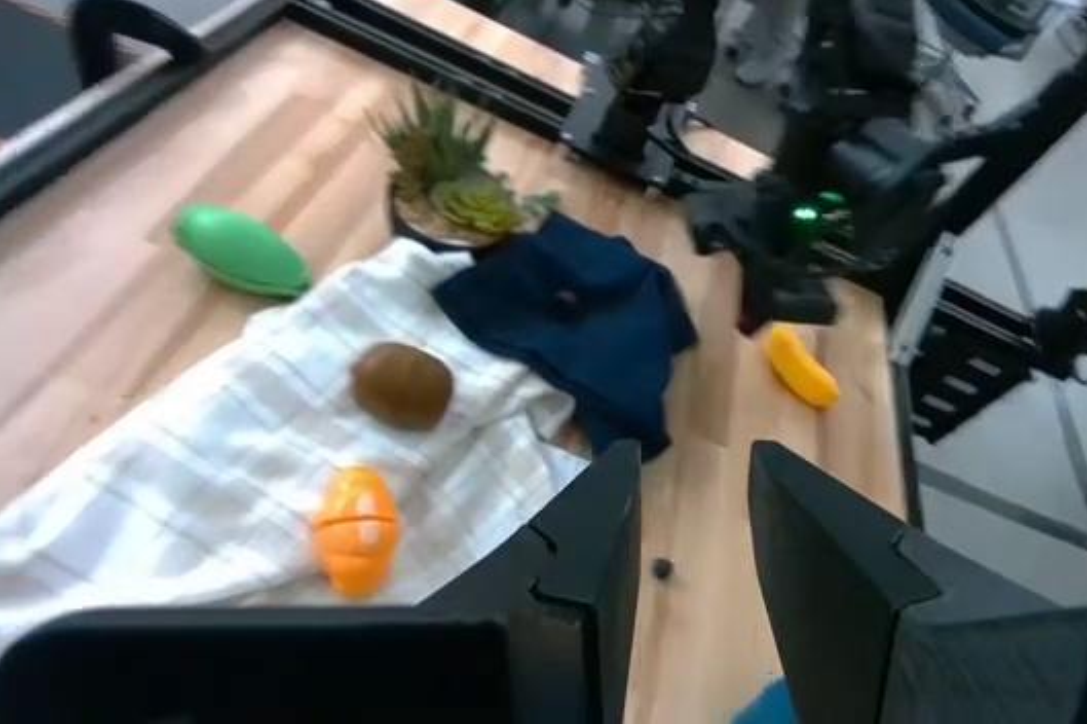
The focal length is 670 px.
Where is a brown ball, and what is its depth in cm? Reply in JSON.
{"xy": [401, 375], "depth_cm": 42.9}
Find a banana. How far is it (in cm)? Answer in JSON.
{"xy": [798, 371], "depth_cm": 63.8}
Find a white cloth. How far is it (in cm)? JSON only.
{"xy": [163, 521], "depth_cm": 34.9}
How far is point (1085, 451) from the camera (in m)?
2.42
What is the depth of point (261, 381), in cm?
41.4
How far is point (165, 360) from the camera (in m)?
0.43
